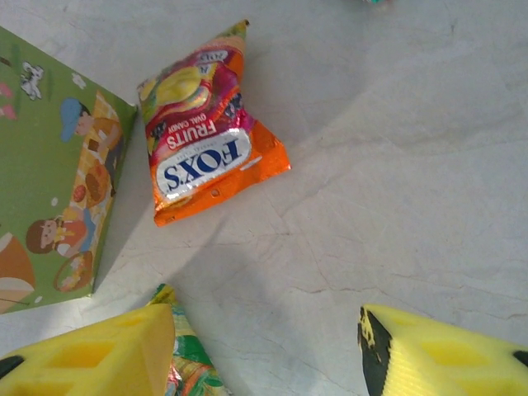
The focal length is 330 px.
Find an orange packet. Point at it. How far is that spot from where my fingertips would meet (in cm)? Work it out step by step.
Where the fingertips would meet: at (265, 321), depth ≈ 9.3 cm
Orange packet: at (209, 150), depth ≈ 27.3 cm
Forward = object depth − fingertip depth = 27.3 − 9.3 = 18.0 cm
Right of the fingertips ≈ -4.4 cm
Down from the fingertips ≈ -7.6 cm
Straight-line distance = √(forward² + right² + down²) = √(18.0² + (-4.4)² + (-7.6)²) = 20.0 cm
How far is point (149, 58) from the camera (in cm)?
34.9
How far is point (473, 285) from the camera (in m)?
0.237
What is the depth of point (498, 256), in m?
0.235
